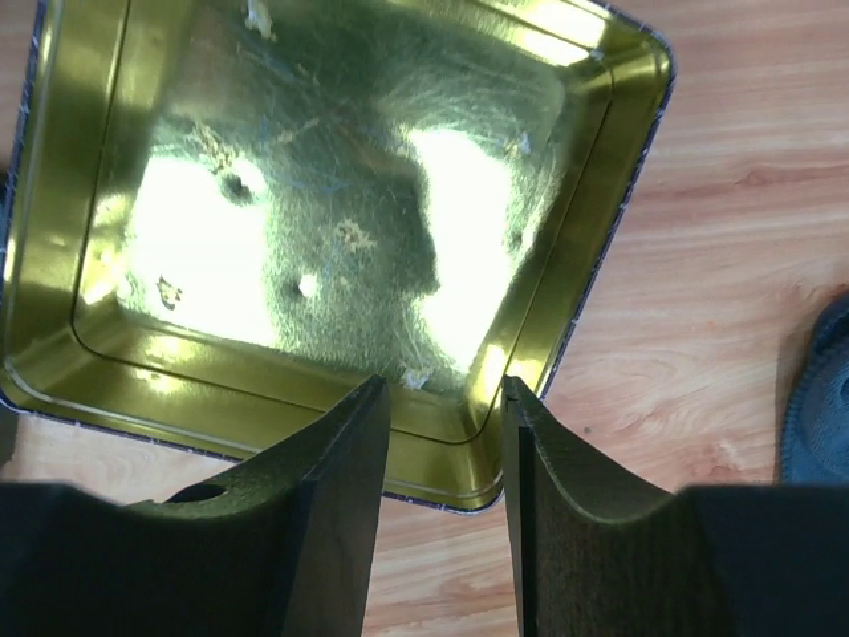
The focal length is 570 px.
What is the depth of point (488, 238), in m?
0.227
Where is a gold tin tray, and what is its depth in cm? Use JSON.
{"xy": [325, 175], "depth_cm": 21.2}
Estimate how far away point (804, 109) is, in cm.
23.2
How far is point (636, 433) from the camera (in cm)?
26.7
